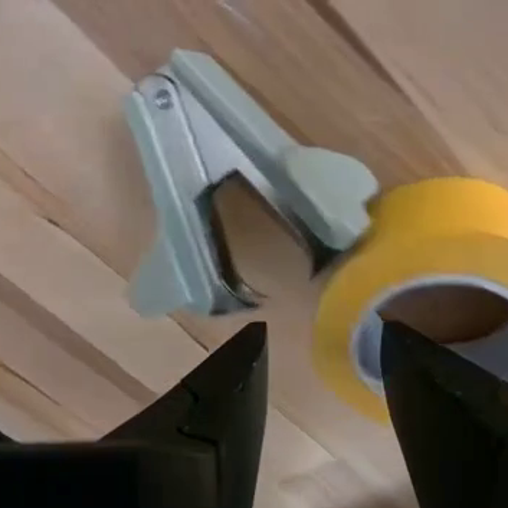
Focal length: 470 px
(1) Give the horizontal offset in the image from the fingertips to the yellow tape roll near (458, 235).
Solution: Something like 0.9 inches right.
